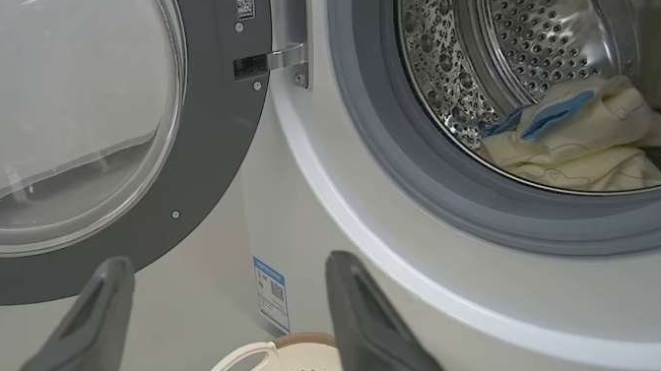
How far does the camera sit from the spot at pixel (503, 234)?
0.400 m

So how far away from us is the spot at pixel (297, 205) in this picture?
0.534 m

Tell me the distance between the spot at pixel (614, 59) and the spot at pixel (34, 241).
0.647 m

Does the spot at pixel (34, 241) lie beyond 0.2 m of the camera?
Yes

What is the true 3D distance from the spot at pixel (503, 234) to the spot at pixel (495, 120)?
0.262 m

I need to know: is the spot at pixel (18, 180) nearer the camera than the spot at pixel (427, 148) is?
Yes

